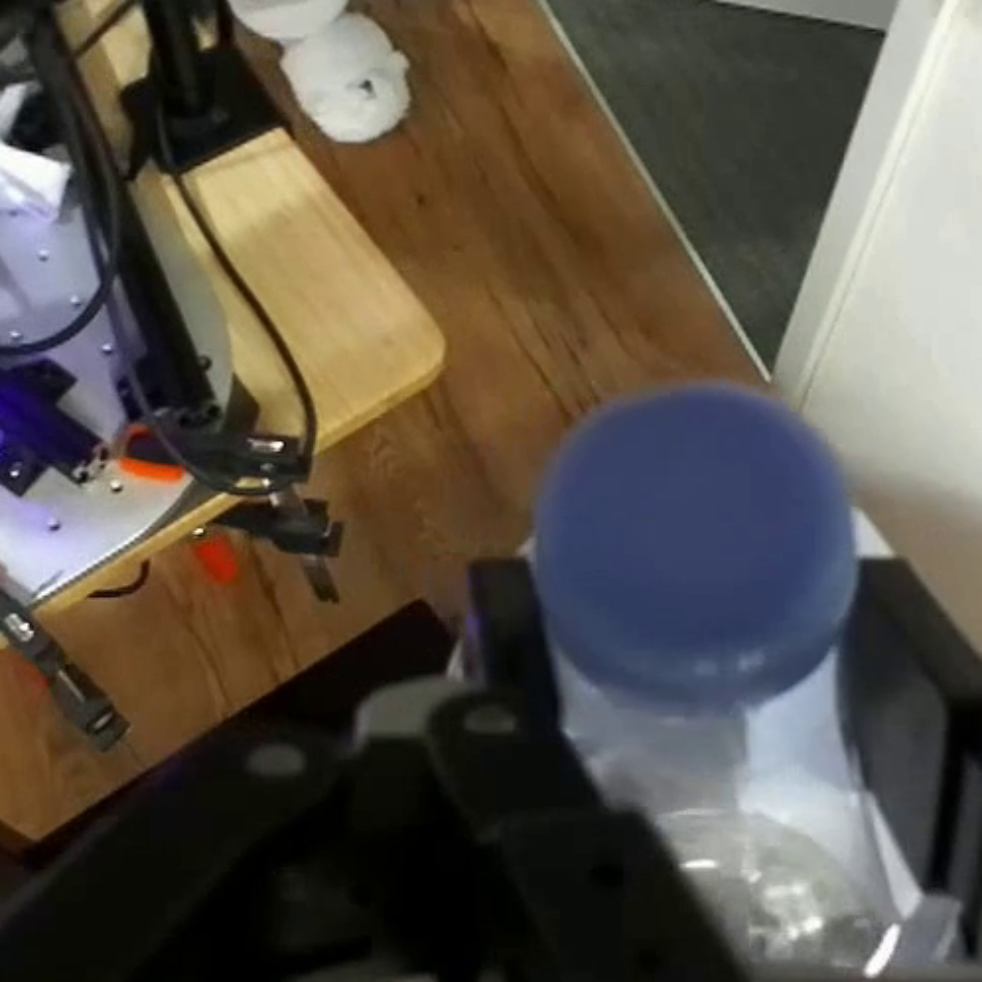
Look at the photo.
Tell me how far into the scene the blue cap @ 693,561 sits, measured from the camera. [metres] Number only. 0.15
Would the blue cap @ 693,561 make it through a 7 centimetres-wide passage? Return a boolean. True
